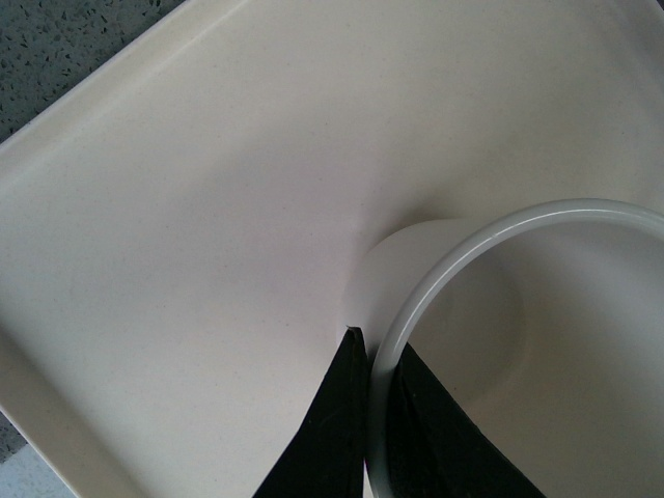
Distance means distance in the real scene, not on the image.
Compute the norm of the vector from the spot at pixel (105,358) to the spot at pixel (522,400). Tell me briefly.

I'd say 16.6 centimetres.

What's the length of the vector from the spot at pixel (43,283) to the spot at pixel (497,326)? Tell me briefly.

roughly 18.8 centimetres

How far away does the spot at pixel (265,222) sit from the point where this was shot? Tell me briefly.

Maybe 17.0 centimetres.

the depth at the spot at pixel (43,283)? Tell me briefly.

The spot at pixel (43,283) sits about 16.7 centimetres away.

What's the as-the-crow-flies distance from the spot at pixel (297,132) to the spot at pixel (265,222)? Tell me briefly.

3.9 centimetres or so.

